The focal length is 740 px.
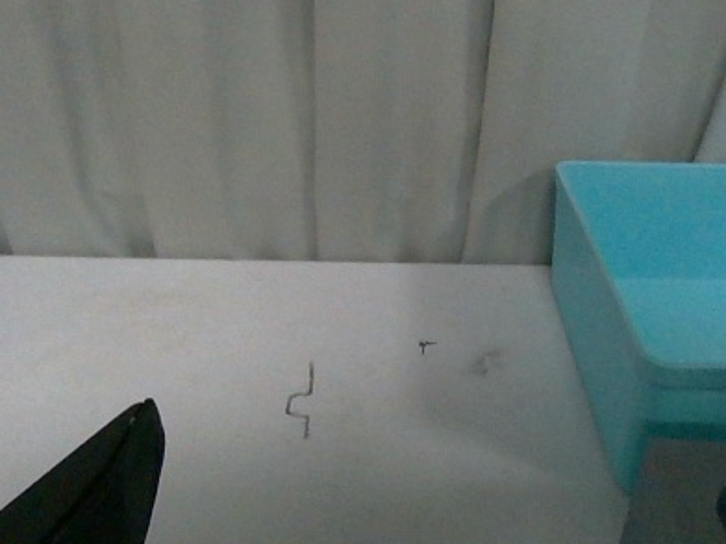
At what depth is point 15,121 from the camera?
0.532m

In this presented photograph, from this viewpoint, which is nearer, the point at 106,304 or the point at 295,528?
the point at 295,528

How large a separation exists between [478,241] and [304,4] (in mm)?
228

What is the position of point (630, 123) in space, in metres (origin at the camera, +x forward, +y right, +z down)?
(0.534, 0.196, -0.109)

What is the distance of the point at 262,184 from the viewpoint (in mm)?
569

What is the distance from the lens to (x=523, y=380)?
491mm

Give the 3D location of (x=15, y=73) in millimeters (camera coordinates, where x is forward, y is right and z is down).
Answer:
(509, -239, -137)

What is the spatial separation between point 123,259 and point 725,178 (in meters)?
0.477

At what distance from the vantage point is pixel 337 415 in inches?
18.27

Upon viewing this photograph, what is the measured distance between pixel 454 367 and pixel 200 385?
16.9 cm

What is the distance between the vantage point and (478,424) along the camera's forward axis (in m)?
0.457

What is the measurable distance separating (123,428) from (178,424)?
0.385 metres

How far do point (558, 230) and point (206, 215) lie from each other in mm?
272

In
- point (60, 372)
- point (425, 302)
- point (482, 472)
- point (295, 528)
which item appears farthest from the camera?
point (425, 302)

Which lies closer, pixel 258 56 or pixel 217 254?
pixel 258 56

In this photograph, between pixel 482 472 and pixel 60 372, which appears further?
pixel 60 372

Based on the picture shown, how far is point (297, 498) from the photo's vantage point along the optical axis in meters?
0.410

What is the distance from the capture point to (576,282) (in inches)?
19.26

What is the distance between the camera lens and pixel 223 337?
0.531m

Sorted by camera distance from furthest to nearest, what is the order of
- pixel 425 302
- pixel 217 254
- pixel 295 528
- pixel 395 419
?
pixel 217 254 > pixel 425 302 > pixel 395 419 > pixel 295 528

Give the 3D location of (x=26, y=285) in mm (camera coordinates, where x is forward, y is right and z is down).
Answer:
(587, -265, 11)

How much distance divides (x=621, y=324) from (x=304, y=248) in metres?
0.292

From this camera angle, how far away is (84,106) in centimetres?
53.8
